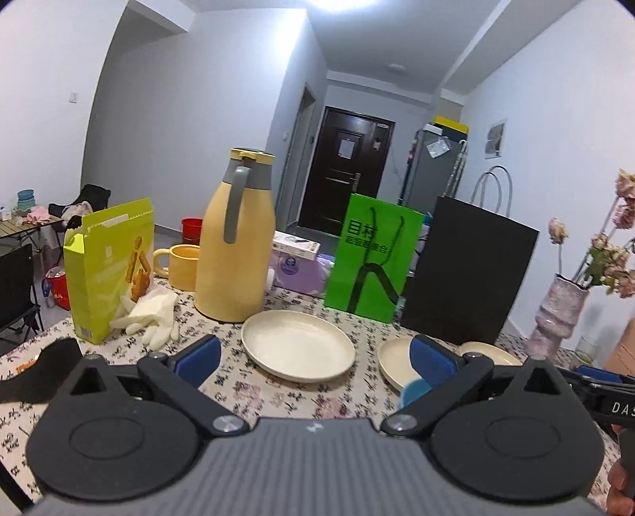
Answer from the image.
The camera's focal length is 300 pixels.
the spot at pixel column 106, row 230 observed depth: 37 cm
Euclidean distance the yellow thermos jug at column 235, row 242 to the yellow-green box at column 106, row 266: 23 cm
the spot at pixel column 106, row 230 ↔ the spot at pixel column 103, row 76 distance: 446 cm
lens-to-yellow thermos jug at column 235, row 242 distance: 51 cm
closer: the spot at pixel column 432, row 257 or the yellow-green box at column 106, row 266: the yellow-green box at column 106, row 266
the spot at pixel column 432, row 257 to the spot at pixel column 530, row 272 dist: 117 cm
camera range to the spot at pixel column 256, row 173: 50 cm
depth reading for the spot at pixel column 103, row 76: 274 cm
